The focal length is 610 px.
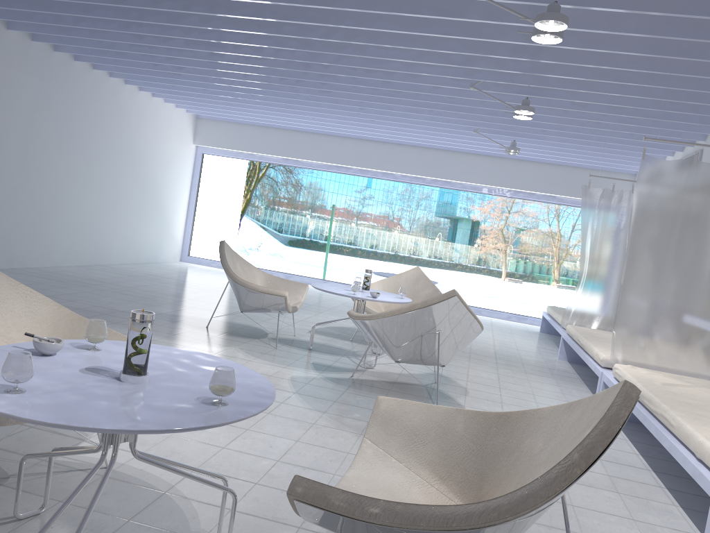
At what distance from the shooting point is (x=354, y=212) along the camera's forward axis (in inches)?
459

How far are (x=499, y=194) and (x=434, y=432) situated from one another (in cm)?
792

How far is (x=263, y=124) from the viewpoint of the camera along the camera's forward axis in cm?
1007

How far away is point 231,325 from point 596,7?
376 centimetres

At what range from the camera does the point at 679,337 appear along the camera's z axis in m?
4.27

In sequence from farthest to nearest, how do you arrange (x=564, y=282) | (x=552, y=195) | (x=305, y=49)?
1. (x=564, y=282)
2. (x=552, y=195)
3. (x=305, y=49)

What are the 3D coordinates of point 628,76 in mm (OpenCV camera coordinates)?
(2094, -1452, 4707)

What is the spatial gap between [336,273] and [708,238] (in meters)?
8.02

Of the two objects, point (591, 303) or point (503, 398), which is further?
point (591, 303)

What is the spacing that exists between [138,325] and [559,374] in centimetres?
483

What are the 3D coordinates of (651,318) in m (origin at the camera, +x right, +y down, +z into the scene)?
(2.08, 0.37, 4.32)

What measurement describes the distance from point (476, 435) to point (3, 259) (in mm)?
6333

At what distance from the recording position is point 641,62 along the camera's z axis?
14.3ft

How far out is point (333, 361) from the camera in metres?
4.72

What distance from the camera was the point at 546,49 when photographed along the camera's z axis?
14.7 feet

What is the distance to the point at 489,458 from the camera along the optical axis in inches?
75.1

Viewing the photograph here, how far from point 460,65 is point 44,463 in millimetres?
4094

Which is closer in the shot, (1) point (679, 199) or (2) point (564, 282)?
(1) point (679, 199)

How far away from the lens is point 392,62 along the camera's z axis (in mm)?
5420

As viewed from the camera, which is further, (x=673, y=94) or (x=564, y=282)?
(x=564, y=282)

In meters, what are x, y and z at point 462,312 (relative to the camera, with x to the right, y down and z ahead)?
(0.67, 0.29, 3.83)

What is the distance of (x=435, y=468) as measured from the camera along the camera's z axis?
1.93m

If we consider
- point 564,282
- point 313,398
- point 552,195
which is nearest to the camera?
point 313,398
